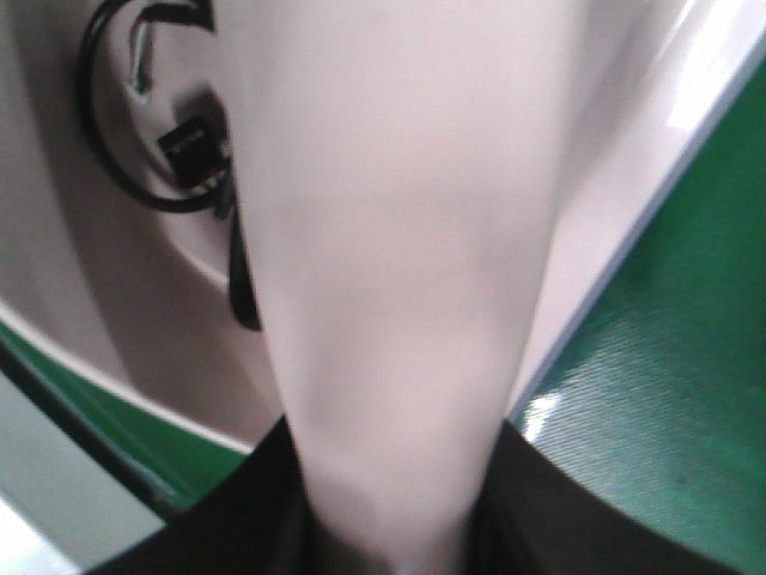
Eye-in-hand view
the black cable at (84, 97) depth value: 0.171 m
